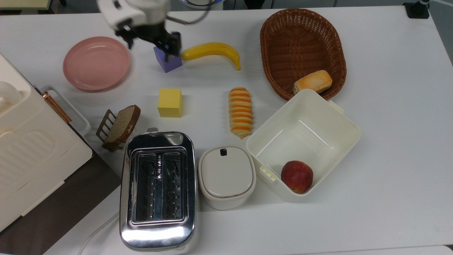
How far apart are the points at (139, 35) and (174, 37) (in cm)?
7.4
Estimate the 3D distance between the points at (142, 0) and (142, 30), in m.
0.095
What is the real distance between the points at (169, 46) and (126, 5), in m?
0.181
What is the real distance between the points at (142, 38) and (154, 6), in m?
0.153
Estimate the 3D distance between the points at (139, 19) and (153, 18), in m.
0.026
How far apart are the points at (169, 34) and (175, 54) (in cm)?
5.3
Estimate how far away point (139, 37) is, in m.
0.695
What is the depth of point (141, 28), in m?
0.634
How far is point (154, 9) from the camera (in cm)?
57.4
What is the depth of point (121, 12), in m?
0.570
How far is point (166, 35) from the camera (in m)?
0.690
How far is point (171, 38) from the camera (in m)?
0.693
